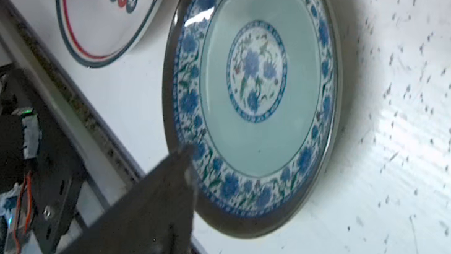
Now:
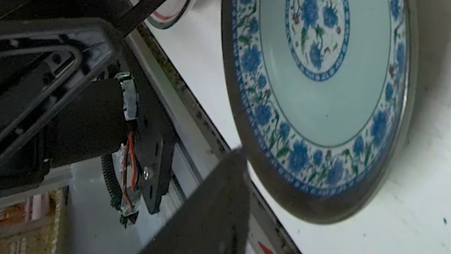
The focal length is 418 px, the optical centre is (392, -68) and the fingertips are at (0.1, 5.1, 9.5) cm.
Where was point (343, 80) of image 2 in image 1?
[275, 122]
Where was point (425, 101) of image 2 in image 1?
[341, 139]
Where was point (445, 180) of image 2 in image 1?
[350, 198]
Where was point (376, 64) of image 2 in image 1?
[306, 110]
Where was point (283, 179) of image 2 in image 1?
[215, 205]
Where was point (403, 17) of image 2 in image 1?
[331, 76]
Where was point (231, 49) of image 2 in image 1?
[170, 92]
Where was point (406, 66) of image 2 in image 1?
[331, 113]
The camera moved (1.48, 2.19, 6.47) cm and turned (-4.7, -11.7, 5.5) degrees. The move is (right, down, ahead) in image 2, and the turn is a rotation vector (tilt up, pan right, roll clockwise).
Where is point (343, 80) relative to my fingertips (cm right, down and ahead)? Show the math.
Same point in image 1: (275, 122)
Lens distortion: small
Without the rotation = (275, 122) rotated by (4.7, 11.7, -5.5) degrees = (381, 83)
Parallax in x = 381 - 343 = 38 px
Pixels from centre = 381 - 392 = -11 px
Depth = (focal length * move right - pixels from centre * move ahead) / parallax = (418 * 1.48 - (-11) * 6.47) / 38 = (618.64 - (-71.17)) / 38 = 689.81 / 38 = 18.2 cm
Right of the camera ~ -2.2 cm
Down from the camera ~ 6.0 cm
From the fingertips = (right, down, depth) - fingertips = (-2.2, 6.0, 18.2) - (0.1, 5.1, 9.5) = (-2.3, 0.9, 8.7) cm
Between the fingers? no
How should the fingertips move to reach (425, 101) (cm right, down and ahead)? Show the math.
Same point in image 1: (341, 139)
Lens distortion: small, but non-square pixels can throw off triangulation
Estimated depth ~ 15.3 cm
Right of the camera ~ 1.2 cm
Down from the camera ~ 5.8 cm
From the fingertips = (right, down, depth) - fingertips = (1.2, 5.8, 15.3) - (0.1, 5.1, 9.5) = (1.1, 0.7, 5.8) cm
Between the fingers? no
